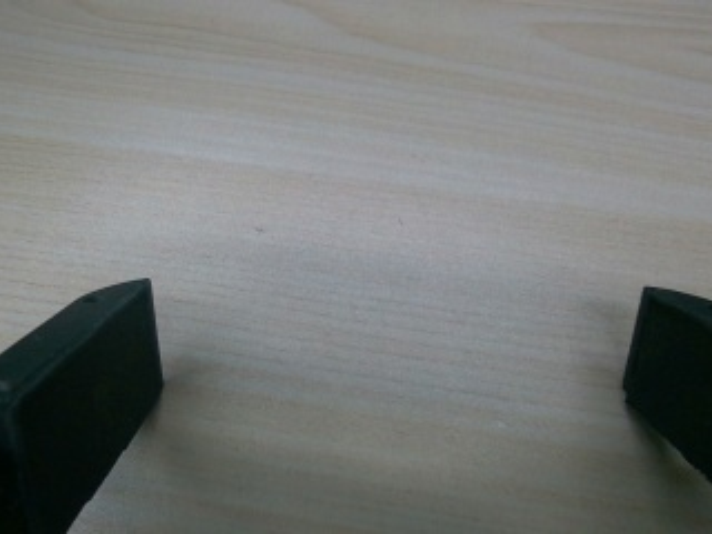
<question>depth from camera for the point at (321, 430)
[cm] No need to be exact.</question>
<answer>The camera sees the point at (321, 430) at a depth of 12cm.</answer>
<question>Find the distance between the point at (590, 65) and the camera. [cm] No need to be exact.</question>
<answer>Along the camera's viewing axis, the point at (590, 65) is 19cm out.</answer>
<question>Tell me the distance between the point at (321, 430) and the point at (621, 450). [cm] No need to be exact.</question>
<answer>Measured point to point, the point at (321, 430) and the point at (621, 450) are 8cm apart.</answer>
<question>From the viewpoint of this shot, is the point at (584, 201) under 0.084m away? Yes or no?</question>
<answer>no</answer>
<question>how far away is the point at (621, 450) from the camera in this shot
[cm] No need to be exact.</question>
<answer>Relative to the camera, the point at (621, 450) sits at a depth of 13cm.</answer>
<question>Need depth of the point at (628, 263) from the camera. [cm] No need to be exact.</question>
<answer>The point at (628, 263) appears at a camera distance of 15cm.</answer>
